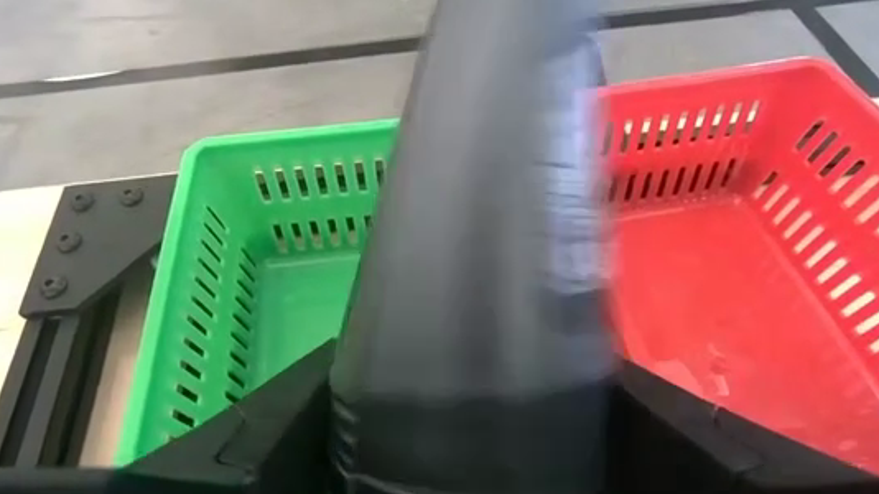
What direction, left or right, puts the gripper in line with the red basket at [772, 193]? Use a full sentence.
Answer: The lateral correction needed for the red basket at [772, 193] is to the right.
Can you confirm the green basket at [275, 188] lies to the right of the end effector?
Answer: No
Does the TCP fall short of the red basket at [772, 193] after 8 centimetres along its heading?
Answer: Yes
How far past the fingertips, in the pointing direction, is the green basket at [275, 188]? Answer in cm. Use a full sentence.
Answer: Looking down the gripper's axis, the fingertips are behind the green basket at [275, 188] by 9.1 centimetres.
